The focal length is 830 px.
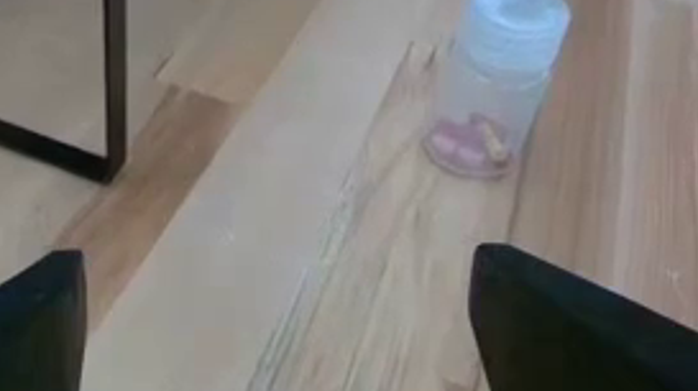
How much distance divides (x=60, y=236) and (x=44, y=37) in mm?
111

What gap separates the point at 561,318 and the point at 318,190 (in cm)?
19.4

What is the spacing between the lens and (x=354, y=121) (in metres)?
0.312

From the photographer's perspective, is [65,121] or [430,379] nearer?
[430,379]

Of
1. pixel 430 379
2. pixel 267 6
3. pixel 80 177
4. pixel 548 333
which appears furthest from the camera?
pixel 267 6

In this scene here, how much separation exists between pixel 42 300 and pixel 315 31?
281mm

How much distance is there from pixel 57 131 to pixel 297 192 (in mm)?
86

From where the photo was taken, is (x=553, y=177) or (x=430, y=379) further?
(x=553, y=177)

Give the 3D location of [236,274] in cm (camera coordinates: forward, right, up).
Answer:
(24.7, -3.4, -2.3)

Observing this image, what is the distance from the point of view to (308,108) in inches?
12.29

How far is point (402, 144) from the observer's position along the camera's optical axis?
30.7 centimetres

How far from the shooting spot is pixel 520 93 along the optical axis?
0.279m

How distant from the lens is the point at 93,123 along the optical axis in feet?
0.930

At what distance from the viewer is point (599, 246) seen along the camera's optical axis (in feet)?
0.939

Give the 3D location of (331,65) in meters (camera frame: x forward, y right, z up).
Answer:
(0.335, -0.008, 0.053)

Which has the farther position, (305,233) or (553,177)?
(553,177)

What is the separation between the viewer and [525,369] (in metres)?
0.097

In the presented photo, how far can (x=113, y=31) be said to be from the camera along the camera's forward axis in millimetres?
230

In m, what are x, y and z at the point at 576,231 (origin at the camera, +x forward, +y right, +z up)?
(0.291, 0.073, -0.011)

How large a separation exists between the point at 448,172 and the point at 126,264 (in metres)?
0.120

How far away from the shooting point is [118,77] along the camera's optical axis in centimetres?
24.3

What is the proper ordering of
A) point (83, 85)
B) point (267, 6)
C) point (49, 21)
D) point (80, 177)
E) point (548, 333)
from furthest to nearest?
1. point (267, 6)
2. point (49, 21)
3. point (83, 85)
4. point (80, 177)
5. point (548, 333)

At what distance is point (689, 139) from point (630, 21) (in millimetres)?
84
